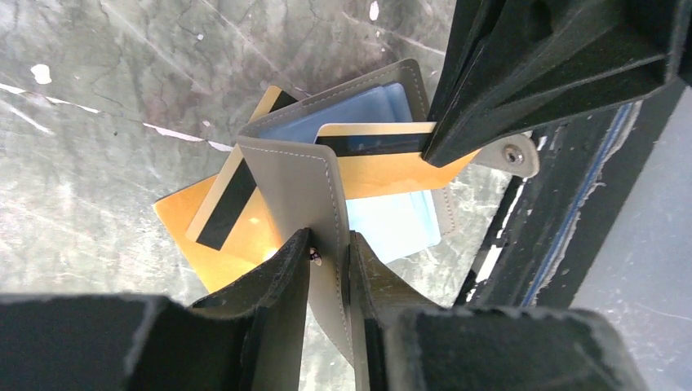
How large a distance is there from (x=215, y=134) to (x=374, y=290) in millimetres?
116

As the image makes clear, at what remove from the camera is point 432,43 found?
0.615 feet

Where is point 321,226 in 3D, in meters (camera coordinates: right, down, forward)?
(-0.009, 0.011, 0.133)

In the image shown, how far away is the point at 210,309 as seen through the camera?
2.66 inches

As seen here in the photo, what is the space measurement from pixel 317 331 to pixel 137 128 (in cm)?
15.5

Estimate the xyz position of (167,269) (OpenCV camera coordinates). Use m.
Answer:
(-0.089, 0.036, 0.176)

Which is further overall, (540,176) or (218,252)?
(540,176)

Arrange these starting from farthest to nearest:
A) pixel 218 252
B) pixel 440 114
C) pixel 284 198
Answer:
pixel 218 252, pixel 284 198, pixel 440 114

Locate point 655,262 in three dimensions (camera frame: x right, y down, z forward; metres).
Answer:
(0.304, 0.064, 0.341)

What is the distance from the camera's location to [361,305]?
0.075m

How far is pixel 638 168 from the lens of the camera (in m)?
0.281

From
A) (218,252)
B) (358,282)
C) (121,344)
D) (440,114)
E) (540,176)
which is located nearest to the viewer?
(121,344)

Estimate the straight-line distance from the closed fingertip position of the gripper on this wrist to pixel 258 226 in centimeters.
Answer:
5.3

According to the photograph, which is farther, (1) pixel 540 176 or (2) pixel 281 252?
(1) pixel 540 176

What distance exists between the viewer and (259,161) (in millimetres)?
152

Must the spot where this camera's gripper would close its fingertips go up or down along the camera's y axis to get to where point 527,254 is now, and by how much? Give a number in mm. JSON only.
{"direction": "down", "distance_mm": 26}

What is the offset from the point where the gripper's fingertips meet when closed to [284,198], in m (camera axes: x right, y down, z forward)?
(-0.020, -0.017, 0.001)

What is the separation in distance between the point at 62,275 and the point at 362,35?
181 millimetres

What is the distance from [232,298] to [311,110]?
0.107 metres

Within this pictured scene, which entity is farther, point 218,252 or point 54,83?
point 218,252

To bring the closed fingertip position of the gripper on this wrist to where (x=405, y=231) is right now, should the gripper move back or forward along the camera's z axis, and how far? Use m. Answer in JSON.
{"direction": "forward", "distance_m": 0.047}

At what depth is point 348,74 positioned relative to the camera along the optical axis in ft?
0.580

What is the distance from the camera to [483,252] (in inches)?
10.00

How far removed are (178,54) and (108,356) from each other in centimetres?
14.8

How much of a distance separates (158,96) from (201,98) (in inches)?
0.69

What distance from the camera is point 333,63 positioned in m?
0.172

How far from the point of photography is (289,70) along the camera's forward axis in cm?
16.6
